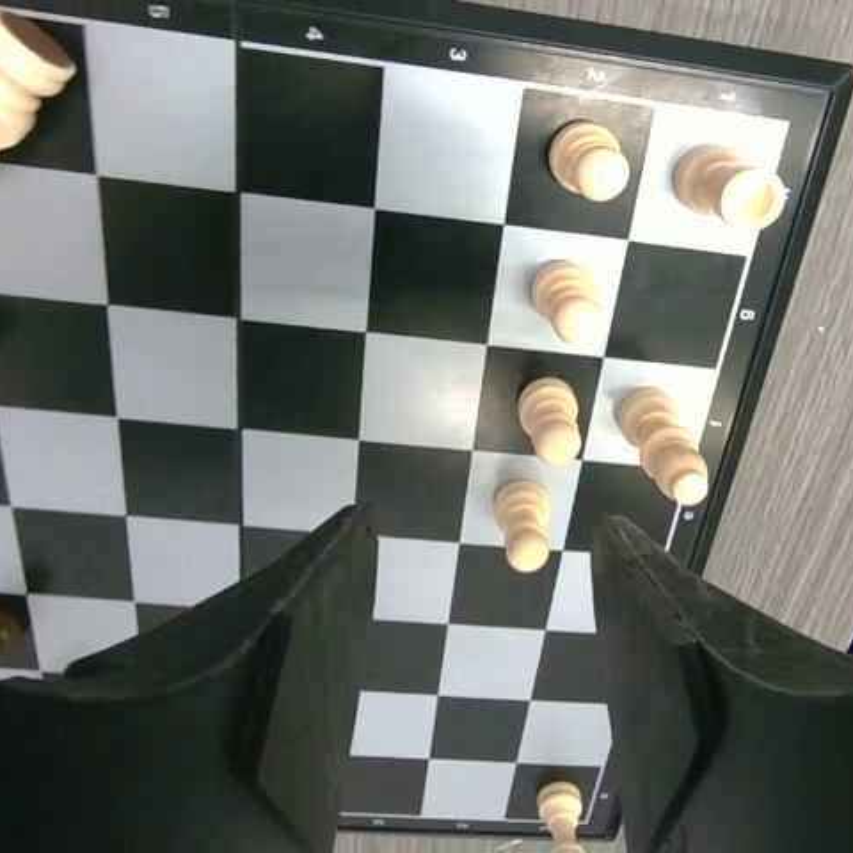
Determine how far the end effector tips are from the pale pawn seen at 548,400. 6.1 centimetres.
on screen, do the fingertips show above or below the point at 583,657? Above.
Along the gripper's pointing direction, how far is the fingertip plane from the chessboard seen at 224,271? 7.0 centimetres.
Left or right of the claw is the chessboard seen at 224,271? Left.
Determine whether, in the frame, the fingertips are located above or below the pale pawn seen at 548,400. Below.
